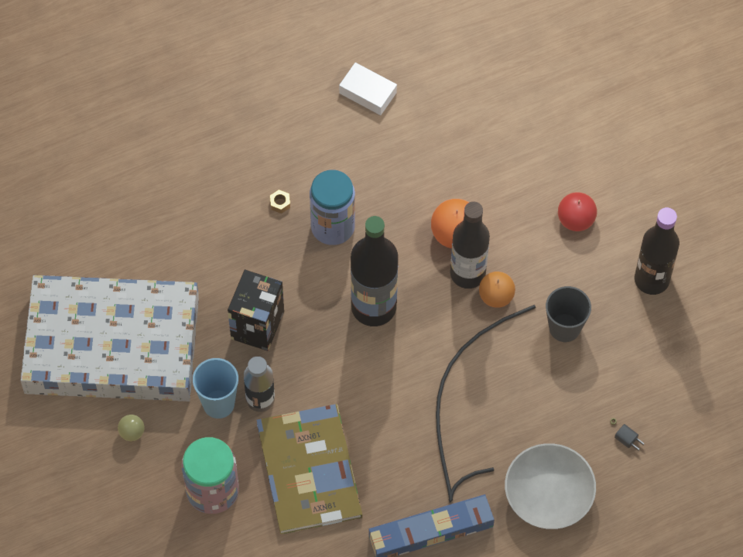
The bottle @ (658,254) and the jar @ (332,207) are 0.53 metres apart.
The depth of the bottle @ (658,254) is 4.09 metres.
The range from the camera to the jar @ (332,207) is 4.13 metres.
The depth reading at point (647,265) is 4.13 metres.
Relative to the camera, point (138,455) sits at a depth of 4.09 metres.
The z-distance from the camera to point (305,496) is 4.05 metres.
